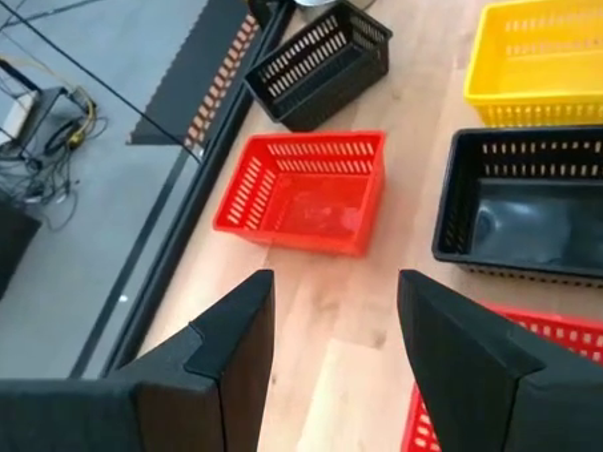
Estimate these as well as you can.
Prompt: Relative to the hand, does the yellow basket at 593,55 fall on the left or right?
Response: right

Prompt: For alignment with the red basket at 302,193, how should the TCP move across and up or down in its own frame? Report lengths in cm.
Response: It's 0.5 cm to the left and 7.8 cm down in the gripper's frame.

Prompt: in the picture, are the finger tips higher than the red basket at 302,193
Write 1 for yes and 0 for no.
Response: 0.

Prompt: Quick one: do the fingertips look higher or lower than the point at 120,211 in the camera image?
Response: The fingertips are lower in the camera image.

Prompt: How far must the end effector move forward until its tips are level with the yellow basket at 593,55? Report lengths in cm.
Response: I'd say 31.0 cm.

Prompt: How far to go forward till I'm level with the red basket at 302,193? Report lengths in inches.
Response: 13.6 in.

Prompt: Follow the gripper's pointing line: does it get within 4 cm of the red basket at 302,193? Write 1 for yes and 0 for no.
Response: 0

